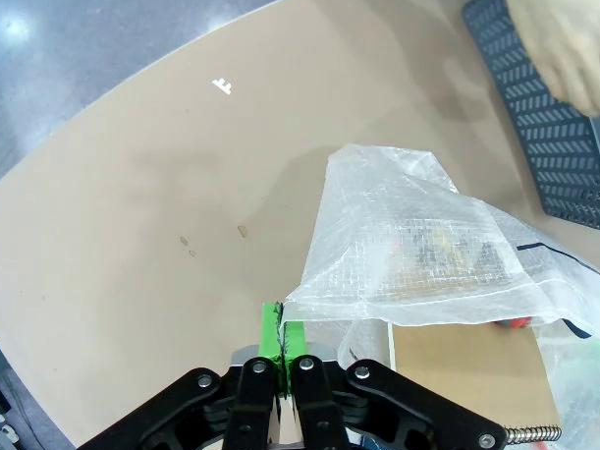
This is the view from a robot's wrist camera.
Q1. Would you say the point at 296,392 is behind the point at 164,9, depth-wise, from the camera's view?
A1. no

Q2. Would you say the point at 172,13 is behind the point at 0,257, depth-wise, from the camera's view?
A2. yes

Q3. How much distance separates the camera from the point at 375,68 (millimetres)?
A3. 323 mm

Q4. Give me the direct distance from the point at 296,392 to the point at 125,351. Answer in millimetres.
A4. 329 mm

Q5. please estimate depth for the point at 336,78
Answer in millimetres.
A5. 322 mm

